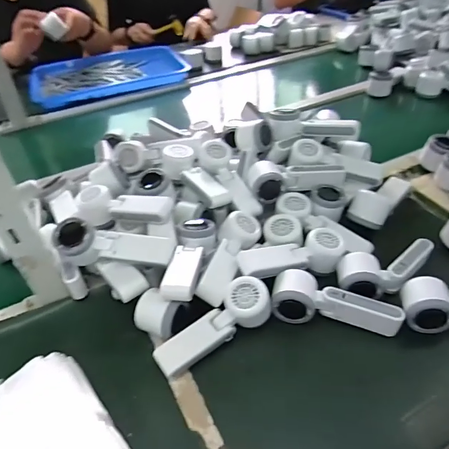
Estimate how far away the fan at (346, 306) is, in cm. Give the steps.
Endpoints: (272, 291), (404, 318)
Actual size ≈ 18.0 cm
Size in pixels = √((404 - 272)² + (318 - 291)²) = 135 px
Focal length ≈ 390 px
Distance = focal length × actual size / size in pixels = 390 × 18.0 / 135 = 52.0 cm
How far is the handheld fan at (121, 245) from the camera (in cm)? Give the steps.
Endpoints: (51, 236), (170, 261)
Actual size ≈ 17.0 cm
Size in pixels = √((170 - 51)² + (261 - 236)²) = 122 px
Distance = focal length × actual size / size in pixels = 390 × 17.0 / 122 = 54.3 cm
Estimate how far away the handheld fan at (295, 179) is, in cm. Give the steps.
Endpoints: (244, 178), (343, 185)
Actual size ≈ 16.9 cm
Size in pixels = √((343 - 244)² + (185 - 178)²) = 99 px
Distance = focal length × actual size / size in pixels = 390 × 16.9 / 99 = 66.6 cm
